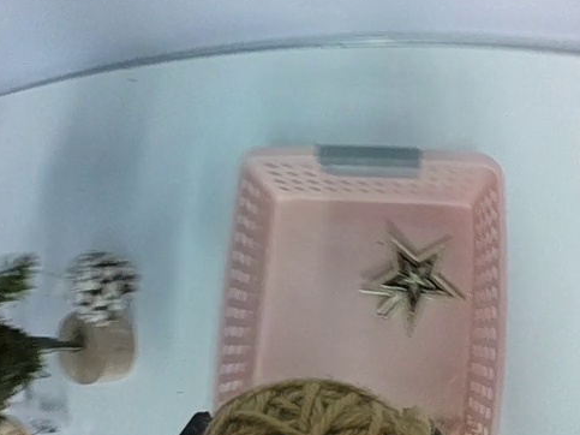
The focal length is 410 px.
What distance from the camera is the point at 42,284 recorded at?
448 mm

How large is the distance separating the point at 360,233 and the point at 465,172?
115 millimetres

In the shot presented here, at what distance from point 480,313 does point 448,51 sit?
287 millimetres

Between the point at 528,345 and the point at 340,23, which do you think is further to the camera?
the point at 340,23

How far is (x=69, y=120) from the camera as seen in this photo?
1.676 ft

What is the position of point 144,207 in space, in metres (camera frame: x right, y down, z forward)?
(-0.161, -0.012, 0.440)

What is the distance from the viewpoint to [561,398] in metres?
0.294

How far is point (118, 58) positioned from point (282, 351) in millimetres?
450

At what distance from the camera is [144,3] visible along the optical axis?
42.1 centimetres

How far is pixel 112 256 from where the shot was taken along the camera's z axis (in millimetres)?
433

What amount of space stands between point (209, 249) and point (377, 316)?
0.177 meters

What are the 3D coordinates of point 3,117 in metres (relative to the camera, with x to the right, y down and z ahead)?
(-0.476, -0.166, 0.559)

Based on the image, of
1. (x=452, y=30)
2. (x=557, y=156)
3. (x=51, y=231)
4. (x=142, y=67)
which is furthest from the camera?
(x=142, y=67)

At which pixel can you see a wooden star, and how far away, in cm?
[413, 279], 35.3 cm

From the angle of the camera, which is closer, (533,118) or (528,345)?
(528,345)

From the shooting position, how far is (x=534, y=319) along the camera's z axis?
0.321m

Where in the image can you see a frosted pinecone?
[100,282]

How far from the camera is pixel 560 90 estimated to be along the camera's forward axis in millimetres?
374

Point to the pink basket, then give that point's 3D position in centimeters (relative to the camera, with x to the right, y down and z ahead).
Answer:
[243,282], at (-3.9, 5.4, 33.9)

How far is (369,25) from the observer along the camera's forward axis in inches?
17.17
